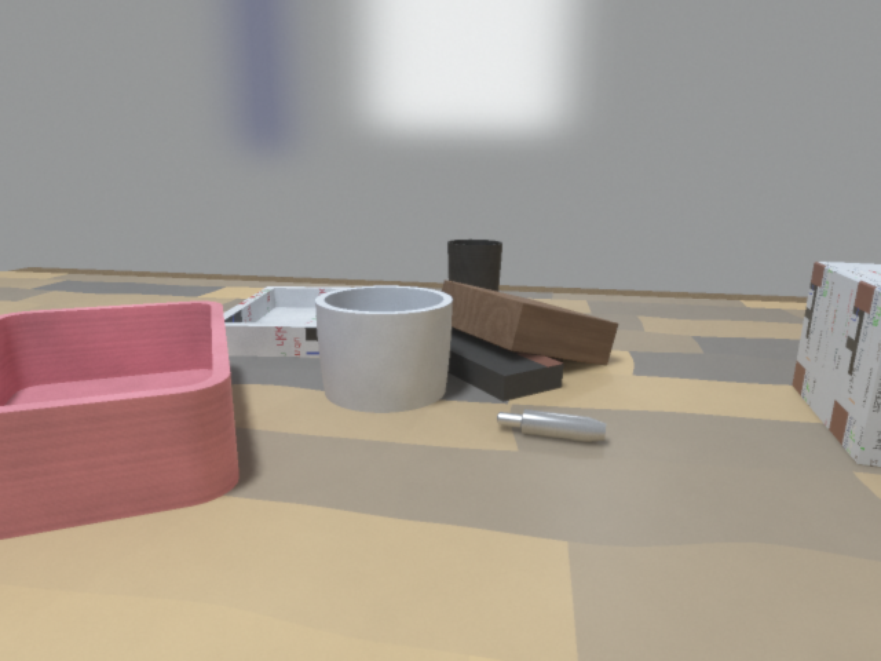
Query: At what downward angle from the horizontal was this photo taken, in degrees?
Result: approximately 15 deg
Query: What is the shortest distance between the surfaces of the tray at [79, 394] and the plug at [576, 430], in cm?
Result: approximately 10.2 cm
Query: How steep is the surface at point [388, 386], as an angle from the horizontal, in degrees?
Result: approximately 85 deg
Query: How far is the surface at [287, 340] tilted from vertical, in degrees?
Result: approximately 0 deg
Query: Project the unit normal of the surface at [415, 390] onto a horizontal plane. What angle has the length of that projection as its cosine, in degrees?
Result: approximately 5 deg
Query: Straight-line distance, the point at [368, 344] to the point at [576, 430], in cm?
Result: approximately 9.3 cm
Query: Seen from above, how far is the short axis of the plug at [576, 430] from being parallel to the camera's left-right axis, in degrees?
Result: approximately 74 deg
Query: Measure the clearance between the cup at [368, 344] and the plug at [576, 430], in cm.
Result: approximately 3.7 cm
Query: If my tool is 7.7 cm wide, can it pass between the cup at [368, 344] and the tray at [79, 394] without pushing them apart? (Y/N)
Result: N
